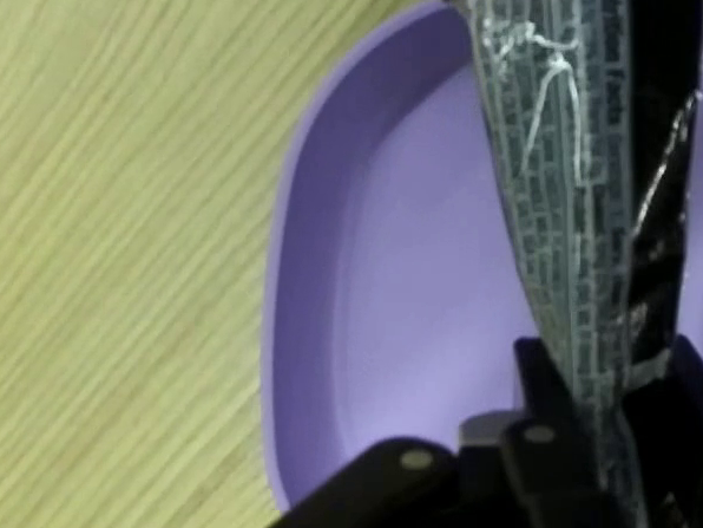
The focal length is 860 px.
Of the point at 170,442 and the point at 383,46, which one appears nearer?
the point at 383,46

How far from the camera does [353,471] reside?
4.58 inches

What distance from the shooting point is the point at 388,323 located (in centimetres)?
25.5

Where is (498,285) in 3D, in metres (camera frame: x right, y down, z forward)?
(0.043, 0.006, 0.248)

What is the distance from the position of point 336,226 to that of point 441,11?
6.9cm

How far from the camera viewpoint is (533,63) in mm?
134

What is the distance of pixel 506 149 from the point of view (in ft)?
0.465

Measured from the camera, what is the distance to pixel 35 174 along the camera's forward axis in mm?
256

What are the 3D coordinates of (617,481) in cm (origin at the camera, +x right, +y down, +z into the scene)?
(4.6, 3.8, 14.5)

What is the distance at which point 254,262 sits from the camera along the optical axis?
0.256m

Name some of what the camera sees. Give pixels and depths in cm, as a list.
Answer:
- dark snack bar (559, 157): 13.5 cm
- purple dish (405, 275): 25.0 cm

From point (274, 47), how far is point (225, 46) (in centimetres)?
1.3

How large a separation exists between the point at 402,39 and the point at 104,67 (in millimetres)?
87

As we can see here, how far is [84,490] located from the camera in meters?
0.284

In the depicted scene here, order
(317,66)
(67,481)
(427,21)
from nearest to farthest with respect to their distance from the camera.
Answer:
(427,21) → (317,66) → (67,481)

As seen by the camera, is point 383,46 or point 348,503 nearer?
point 348,503

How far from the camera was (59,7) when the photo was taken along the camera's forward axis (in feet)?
0.795

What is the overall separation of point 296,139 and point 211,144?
0.043m
